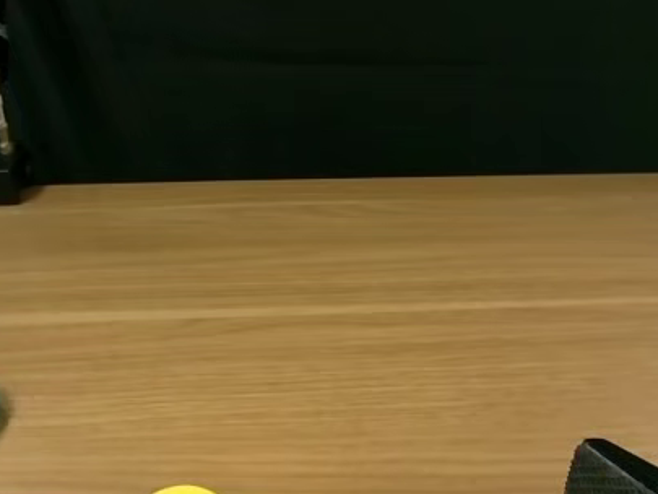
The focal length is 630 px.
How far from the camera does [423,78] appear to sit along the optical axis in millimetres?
714

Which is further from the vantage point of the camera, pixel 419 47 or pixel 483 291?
pixel 419 47

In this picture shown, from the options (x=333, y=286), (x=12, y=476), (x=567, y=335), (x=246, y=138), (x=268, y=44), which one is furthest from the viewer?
(x=246, y=138)

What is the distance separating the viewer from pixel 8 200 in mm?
554

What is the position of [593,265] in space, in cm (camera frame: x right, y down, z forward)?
(19.9, 1.4, 50.2)

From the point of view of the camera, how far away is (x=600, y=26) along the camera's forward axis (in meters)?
0.706

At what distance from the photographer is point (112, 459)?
0.994 ft

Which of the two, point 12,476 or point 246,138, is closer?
point 12,476

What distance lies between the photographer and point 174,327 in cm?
40.2

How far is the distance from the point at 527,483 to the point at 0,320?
1.084 feet

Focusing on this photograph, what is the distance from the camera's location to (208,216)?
549mm

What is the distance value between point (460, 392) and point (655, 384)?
114 mm

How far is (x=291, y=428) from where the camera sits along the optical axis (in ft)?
1.087

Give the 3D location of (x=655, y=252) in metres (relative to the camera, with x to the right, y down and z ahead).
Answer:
(0.254, 0.004, 0.523)

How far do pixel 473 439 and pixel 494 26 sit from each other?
50.5 cm

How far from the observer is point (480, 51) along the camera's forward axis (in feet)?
2.318

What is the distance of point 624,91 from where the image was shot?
2.432 feet

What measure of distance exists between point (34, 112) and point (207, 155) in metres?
0.203

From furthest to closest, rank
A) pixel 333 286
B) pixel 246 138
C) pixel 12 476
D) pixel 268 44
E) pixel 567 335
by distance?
pixel 246 138 > pixel 268 44 > pixel 333 286 > pixel 567 335 > pixel 12 476

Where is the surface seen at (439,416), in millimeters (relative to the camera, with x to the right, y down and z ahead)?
(58, 91, 345)

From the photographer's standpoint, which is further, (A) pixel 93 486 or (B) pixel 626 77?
(B) pixel 626 77

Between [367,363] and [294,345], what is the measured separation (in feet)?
0.152
